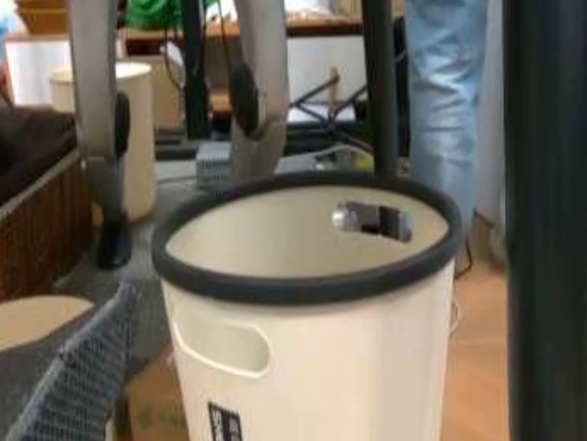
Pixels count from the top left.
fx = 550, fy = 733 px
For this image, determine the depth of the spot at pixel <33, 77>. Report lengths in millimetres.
2243
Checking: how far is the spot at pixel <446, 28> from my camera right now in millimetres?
1145
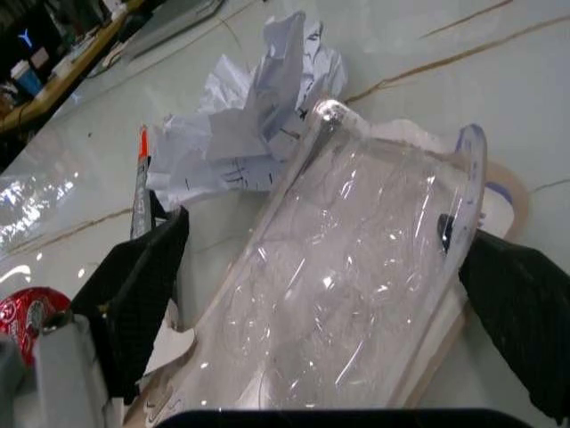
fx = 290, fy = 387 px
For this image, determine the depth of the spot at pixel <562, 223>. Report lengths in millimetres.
100
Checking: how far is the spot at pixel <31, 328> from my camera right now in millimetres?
156
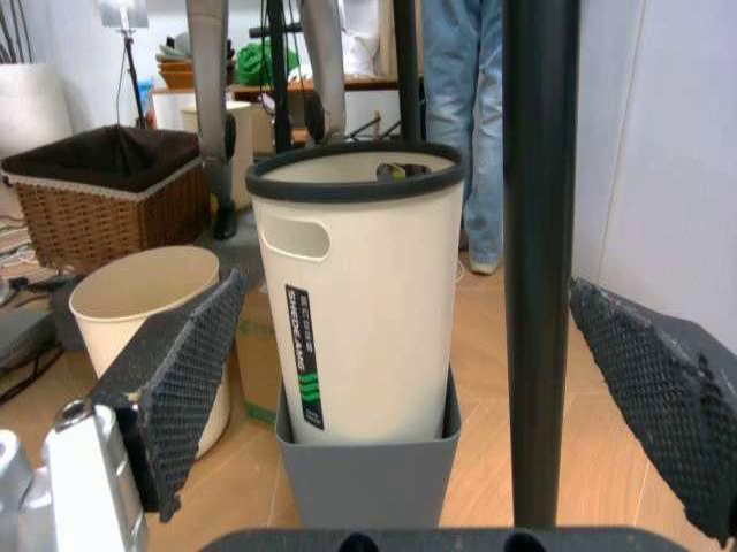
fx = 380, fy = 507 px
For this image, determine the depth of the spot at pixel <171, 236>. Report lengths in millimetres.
1011
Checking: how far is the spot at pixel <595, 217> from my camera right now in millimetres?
961
